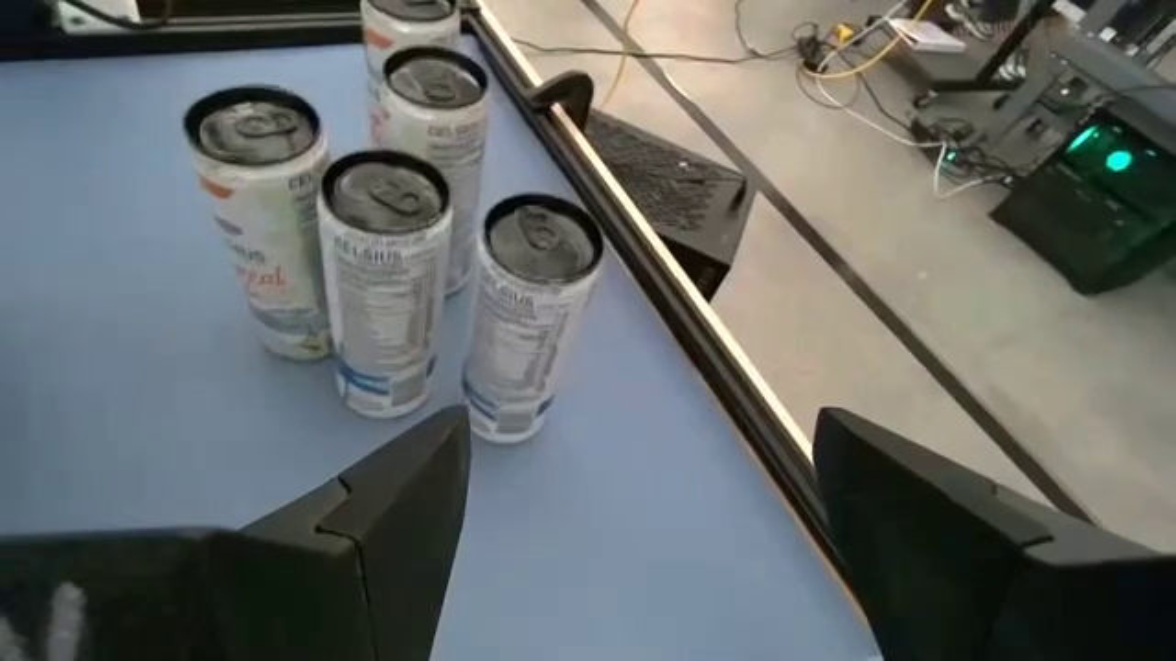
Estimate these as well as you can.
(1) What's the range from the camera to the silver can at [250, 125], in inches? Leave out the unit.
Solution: 10.2
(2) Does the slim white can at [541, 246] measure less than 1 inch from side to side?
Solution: no
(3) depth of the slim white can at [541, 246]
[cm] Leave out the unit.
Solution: 25.7
